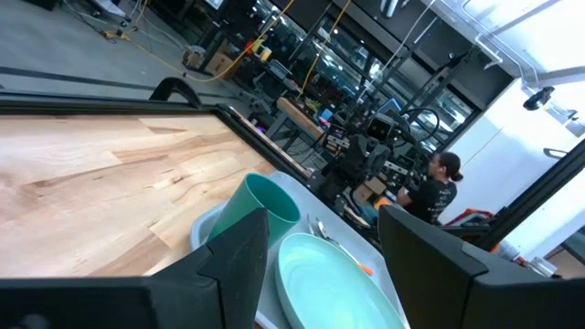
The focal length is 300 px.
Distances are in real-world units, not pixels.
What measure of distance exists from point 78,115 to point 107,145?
0.202 ft

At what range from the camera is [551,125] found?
424.6 centimetres

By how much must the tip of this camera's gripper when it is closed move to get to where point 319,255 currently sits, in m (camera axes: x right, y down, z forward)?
(0.030, 0.128, 0.385)

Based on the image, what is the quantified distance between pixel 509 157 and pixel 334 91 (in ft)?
9.148

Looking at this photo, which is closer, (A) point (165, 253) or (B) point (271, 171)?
(A) point (165, 253)

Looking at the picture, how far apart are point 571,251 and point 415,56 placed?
3.333 metres

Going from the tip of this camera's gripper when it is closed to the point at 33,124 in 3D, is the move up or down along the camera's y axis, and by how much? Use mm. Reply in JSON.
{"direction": "up", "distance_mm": 67}

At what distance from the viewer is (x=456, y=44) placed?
4308 mm

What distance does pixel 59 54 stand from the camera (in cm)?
222.9

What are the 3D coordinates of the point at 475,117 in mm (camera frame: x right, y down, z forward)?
(2738, -760, 4454)

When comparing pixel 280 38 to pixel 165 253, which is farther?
pixel 280 38

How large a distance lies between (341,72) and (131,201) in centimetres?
433.9

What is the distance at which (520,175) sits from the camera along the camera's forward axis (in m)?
4.347

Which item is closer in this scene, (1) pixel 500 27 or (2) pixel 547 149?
(1) pixel 500 27

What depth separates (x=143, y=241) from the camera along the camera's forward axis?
30.1 centimetres

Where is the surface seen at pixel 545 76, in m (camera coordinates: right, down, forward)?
(3.485, -1.272, 4.081)

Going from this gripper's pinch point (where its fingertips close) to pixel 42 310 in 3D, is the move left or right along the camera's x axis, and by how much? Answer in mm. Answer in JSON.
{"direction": "left", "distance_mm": 42}

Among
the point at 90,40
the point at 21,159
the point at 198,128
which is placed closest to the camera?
the point at 21,159

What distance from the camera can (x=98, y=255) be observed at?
25.7 cm

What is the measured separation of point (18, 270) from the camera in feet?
0.685

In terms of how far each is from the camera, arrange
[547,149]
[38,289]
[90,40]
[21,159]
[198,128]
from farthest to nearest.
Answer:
1. [547,149]
2. [90,40]
3. [198,128]
4. [21,159]
5. [38,289]

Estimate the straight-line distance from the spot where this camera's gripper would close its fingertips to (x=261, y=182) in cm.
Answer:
25.8

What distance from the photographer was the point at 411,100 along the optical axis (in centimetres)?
440.5

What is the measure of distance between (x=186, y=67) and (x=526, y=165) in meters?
5.160

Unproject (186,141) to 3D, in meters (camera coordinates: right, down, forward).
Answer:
(-0.201, -0.049, 0.548)

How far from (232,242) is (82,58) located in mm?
3086

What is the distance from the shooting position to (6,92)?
32.2cm
